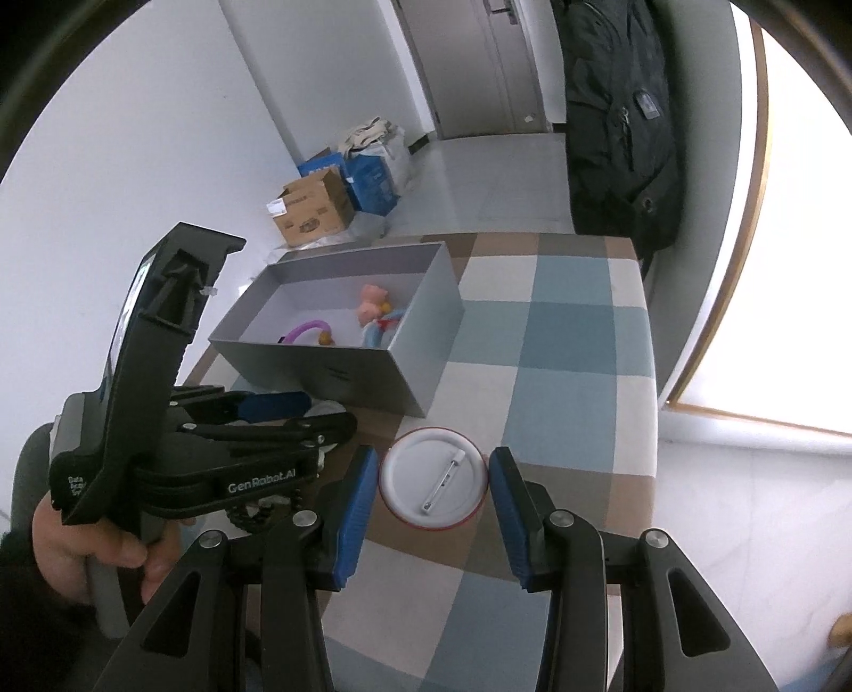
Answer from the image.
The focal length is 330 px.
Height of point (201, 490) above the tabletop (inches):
3.8
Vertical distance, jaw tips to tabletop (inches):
1.9
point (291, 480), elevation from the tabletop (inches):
2.5
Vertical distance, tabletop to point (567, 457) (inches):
0.0
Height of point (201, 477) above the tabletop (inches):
3.9
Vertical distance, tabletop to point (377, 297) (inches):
0.9
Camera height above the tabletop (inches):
6.6
